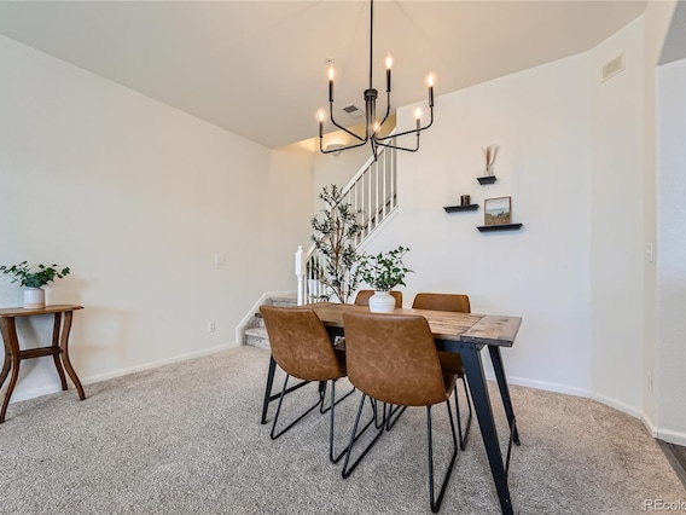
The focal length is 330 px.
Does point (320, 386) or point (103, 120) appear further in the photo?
point (103, 120)

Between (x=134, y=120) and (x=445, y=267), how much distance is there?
347cm

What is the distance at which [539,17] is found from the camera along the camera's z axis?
2.32 m

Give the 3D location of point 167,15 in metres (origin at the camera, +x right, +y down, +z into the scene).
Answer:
(-1.23, -1.69, 2.26)

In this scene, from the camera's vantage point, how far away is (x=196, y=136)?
3.81m

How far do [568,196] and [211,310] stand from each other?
12.8 ft

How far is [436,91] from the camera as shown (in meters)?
3.28

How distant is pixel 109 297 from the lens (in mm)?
3078

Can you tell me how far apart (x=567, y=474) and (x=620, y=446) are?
22.0 inches

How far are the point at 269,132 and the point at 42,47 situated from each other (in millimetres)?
2201

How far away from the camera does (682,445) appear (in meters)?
1.96

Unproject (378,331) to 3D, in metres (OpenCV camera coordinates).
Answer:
(0.16, 0.34, 1.51)

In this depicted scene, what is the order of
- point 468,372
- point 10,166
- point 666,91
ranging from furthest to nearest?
point 10,166 → point 666,91 → point 468,372

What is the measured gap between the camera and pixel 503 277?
120 inches

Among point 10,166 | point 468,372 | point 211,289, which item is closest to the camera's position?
point 468,372

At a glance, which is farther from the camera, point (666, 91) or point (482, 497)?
point (666, 91)

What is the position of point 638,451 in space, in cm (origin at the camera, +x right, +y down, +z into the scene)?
(168, 110, 190)

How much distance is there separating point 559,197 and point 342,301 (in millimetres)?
2178

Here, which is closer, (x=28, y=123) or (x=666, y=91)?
(x=666, y=91)

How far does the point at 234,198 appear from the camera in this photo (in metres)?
4.31

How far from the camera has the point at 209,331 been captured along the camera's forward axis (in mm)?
3983

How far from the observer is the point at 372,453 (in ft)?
6.14

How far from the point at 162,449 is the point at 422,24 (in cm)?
328
